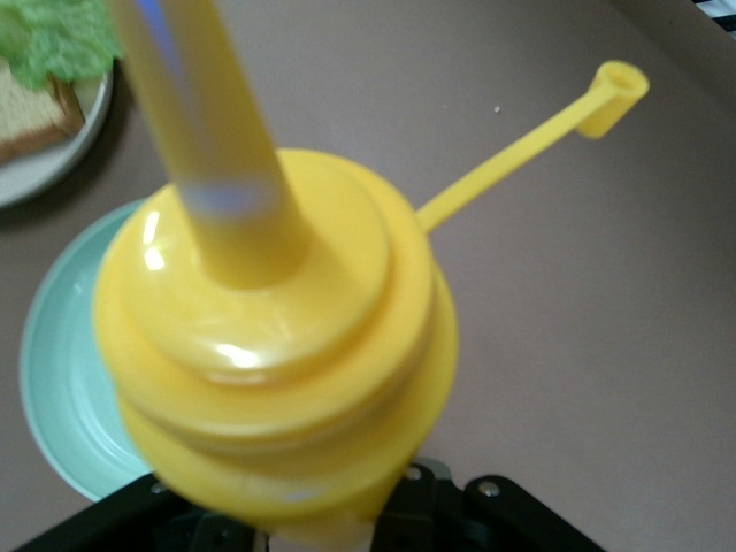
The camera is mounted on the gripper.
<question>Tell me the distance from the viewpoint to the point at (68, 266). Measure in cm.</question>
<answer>I'd say 29.7 centimeters.</answer>
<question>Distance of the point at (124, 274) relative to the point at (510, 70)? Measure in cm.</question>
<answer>About 30.8 centimeters, straight-line.</answer>
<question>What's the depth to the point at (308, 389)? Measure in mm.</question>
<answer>74 millimeters from the camera.</answer>
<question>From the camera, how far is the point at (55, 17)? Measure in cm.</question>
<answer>It's roughly 31.6 centimeters from the lens.</answer>
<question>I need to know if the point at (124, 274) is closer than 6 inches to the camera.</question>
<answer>Yes</answer>
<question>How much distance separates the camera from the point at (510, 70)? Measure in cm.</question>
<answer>About 31.1 centimeters from the camera.</answer>
